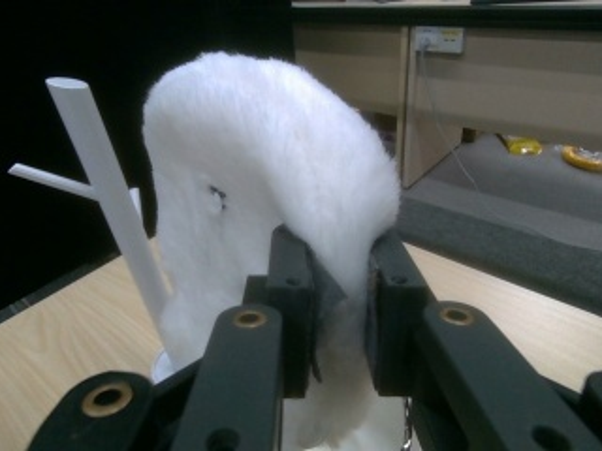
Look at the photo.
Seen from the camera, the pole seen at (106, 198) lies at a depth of 26.1cm.
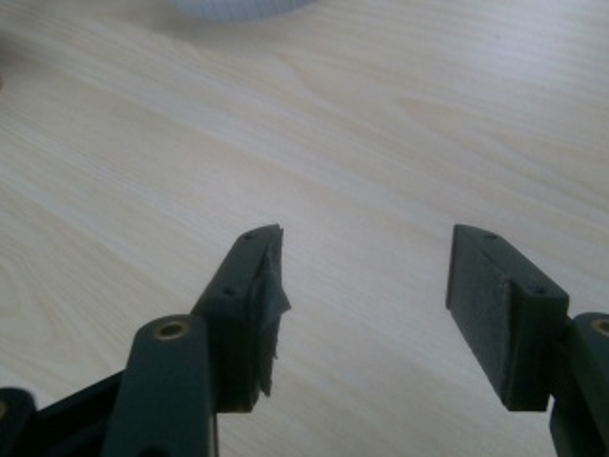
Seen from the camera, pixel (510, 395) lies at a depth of 7.4cm.
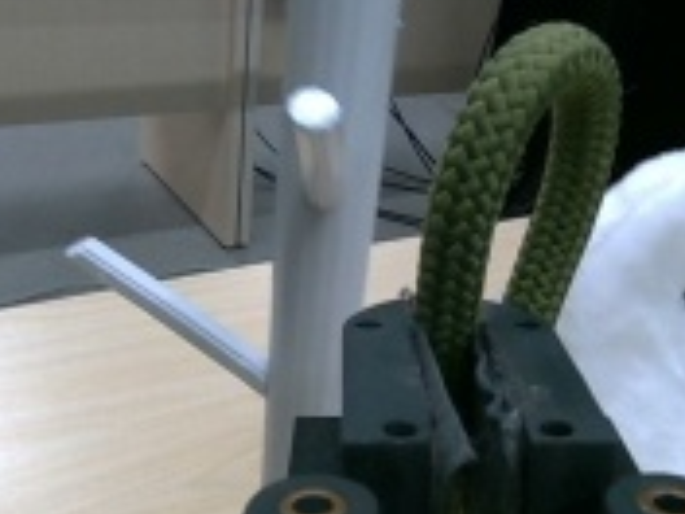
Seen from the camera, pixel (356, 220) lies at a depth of 17.0cm.
